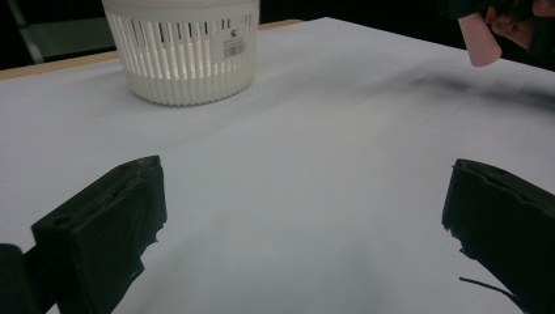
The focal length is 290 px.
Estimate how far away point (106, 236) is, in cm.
6.0
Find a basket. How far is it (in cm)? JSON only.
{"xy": [182, 50], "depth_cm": 25.9}
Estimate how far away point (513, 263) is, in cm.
7.0
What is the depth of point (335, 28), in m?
0.620
